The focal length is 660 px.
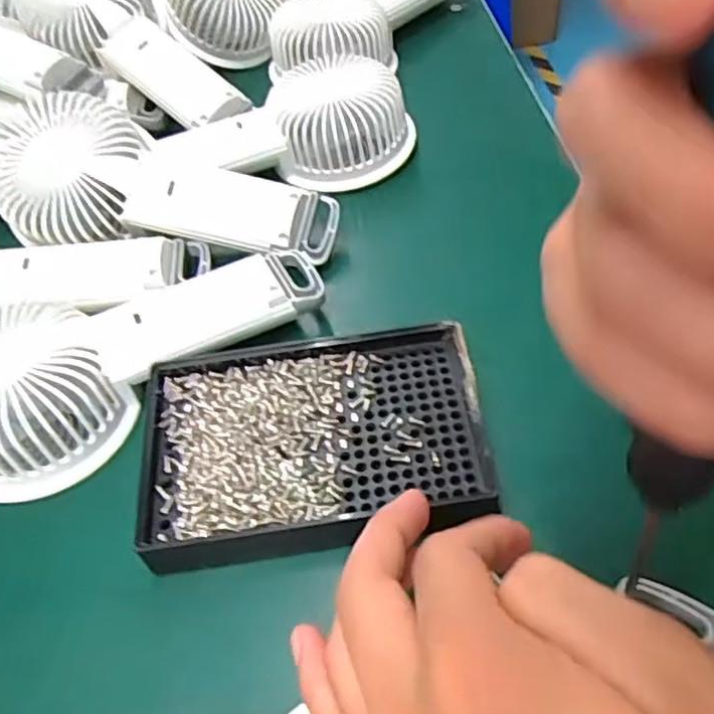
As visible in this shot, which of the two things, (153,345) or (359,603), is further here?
(153,345)

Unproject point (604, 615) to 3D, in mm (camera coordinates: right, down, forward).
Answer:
(53, 55, 137)

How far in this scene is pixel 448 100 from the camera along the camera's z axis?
17.24 inches

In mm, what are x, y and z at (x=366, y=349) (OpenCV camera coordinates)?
(5, -3, 305)

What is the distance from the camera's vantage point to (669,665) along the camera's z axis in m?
0.127

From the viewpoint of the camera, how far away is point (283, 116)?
38.9 cm

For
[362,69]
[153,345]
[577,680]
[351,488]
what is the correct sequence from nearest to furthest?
[577,680] < [351,488] < [153,345] < [362,69]

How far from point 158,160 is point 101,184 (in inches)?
1.32

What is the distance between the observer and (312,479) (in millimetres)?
264

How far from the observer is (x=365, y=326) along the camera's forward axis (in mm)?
337

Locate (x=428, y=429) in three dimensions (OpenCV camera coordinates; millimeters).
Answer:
(30, 31, 276)

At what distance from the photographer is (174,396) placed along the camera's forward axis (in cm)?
29.8

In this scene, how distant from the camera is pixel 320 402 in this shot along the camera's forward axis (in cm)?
28.8

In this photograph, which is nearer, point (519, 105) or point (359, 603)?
point (359, 603)

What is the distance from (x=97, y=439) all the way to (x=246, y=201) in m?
0.142

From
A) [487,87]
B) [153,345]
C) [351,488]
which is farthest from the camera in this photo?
[487,87]

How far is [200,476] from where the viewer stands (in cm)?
26.6

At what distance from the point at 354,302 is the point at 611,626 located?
0.767 feet

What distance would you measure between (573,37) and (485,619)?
1.931 meters

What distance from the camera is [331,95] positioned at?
0.386m

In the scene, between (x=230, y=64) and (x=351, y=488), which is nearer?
(x=351, y=488)

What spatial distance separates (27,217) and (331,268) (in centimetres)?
15.4

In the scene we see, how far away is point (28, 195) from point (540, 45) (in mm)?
1704
